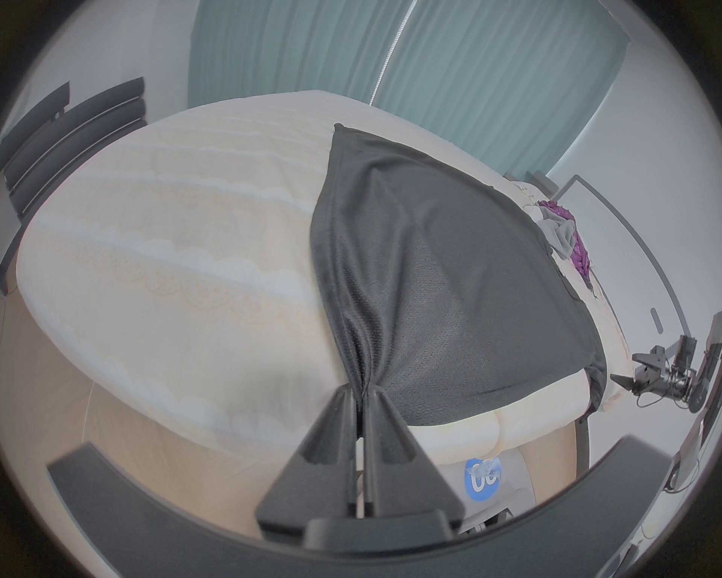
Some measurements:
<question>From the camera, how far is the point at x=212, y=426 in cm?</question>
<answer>6.3 centimetres</answer>
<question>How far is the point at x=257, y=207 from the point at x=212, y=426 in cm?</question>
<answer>14.1 centimetres</answer>
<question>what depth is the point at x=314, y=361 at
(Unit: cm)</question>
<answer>9.2 centimetres</answer>
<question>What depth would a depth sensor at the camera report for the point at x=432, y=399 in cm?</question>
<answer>9.7 centimetres</answer>
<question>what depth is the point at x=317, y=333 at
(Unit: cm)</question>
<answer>10.0 centimetres</answer>
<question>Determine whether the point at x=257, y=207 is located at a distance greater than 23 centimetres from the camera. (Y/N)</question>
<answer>N</answer>
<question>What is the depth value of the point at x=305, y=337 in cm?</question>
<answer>9.6 centimetres</answer>
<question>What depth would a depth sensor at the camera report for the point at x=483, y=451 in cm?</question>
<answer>10.2 centimetres</answer>
